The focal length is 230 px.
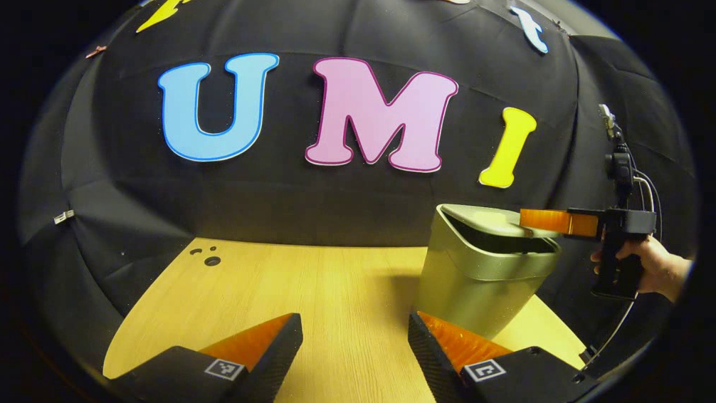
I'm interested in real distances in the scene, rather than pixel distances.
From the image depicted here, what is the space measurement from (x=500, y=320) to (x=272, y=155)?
63.9cm

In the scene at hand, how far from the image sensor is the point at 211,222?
0.60 meters

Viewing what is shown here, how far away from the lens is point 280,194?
57.4 cm

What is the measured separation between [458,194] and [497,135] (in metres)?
0.23

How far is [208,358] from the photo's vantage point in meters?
0.06

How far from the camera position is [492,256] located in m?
0.25

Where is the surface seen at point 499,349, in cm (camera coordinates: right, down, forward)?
(7.5, 8.5, 7.6)

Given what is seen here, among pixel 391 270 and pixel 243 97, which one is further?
pixel 391 270

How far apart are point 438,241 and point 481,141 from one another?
1.207ft

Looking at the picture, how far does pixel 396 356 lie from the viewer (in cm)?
33.2

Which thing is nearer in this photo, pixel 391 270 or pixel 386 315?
pixel 386 315

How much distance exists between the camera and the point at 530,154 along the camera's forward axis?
1.921 feet

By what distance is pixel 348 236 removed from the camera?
67.9 centimetres

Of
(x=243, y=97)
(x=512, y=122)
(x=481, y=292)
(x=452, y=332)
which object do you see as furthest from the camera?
(x=512, y=122)

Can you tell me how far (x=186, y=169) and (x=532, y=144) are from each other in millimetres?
1043

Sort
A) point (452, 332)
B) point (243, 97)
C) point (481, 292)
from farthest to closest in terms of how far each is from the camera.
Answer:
point (243, 97), point (481, 292), point (452, 332)

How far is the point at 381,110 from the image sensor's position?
490 millimetres

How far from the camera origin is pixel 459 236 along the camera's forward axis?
1.003 ft

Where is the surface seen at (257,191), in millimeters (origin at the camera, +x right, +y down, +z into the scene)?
(-266, -32, 562)

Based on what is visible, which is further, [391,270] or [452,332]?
[391,270]

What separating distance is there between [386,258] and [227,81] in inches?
27.93

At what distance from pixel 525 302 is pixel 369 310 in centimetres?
34.1

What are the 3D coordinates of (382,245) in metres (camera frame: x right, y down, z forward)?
(0.078, 0.156, 0.703)
